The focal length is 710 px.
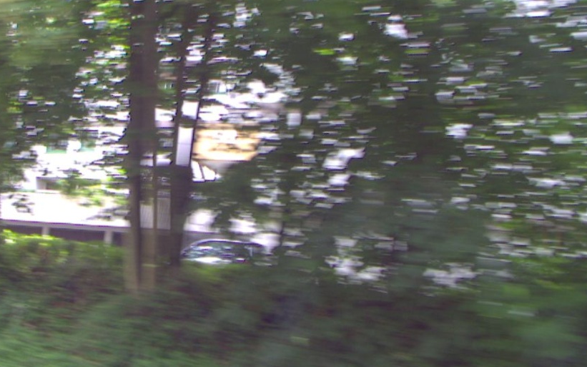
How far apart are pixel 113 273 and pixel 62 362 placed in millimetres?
2673

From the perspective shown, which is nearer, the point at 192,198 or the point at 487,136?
the point at 487,136

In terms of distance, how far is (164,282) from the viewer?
8.00m

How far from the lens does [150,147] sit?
7705 millimetres

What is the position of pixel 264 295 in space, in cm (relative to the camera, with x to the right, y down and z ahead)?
(-29, 109, 725)

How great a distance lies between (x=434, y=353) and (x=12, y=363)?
3.95m

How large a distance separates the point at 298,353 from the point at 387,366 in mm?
818

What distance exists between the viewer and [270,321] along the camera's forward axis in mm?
8450

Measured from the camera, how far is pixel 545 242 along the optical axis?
28.8 ft

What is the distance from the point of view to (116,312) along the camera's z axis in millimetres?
7131

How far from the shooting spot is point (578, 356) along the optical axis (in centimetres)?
647

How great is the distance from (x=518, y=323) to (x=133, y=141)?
4.38 metres

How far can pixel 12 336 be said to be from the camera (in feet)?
24.5

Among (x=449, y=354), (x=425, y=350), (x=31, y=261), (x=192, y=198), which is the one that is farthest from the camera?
(x=31, y=261)

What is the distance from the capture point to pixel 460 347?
6900mm

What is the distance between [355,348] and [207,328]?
1411 millimetres

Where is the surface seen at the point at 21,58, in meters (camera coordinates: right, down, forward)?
(-1.47, -0.67, 3.73)

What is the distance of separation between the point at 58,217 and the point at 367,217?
21.0m

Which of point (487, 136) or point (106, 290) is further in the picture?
point (106, 290)

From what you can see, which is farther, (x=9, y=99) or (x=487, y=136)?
(x=9, y=99)

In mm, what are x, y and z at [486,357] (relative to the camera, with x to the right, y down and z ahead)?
(1663, 1491, 6584)

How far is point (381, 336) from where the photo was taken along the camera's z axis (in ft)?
21.9

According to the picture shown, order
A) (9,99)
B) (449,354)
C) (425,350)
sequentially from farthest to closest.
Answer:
(9,99), (449,354), (425,350)
